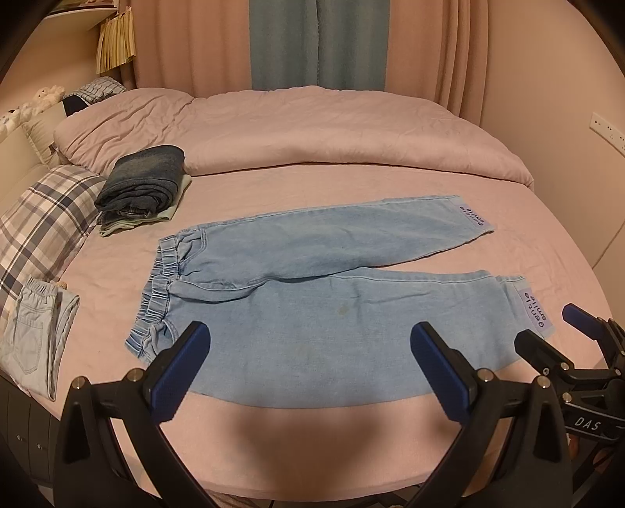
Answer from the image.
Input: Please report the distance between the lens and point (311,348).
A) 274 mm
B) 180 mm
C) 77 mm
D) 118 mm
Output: A
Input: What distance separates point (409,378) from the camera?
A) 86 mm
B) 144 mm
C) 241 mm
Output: C
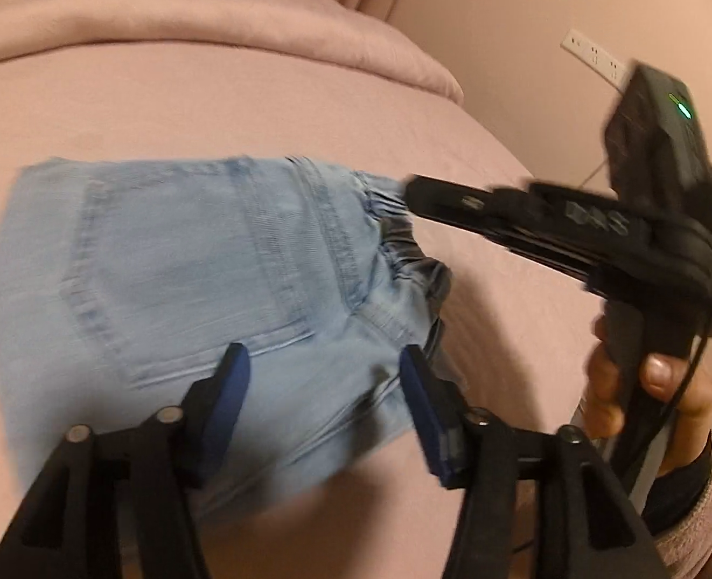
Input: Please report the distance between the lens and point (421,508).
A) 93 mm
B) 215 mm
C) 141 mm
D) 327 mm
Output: C
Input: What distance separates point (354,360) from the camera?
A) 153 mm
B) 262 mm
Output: A
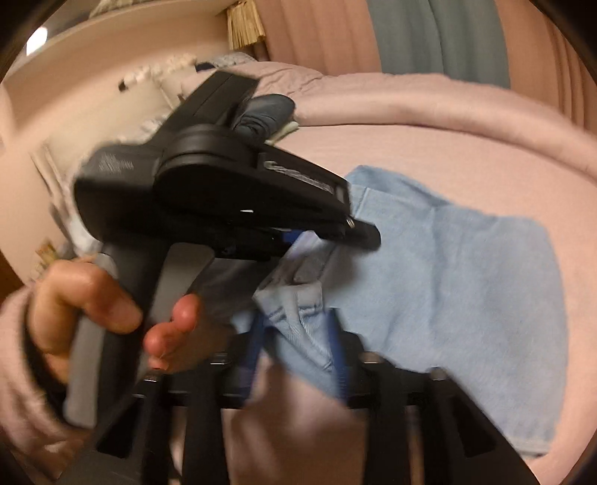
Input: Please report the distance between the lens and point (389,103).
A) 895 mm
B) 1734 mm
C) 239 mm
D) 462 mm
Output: D
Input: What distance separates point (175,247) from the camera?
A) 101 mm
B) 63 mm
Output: A
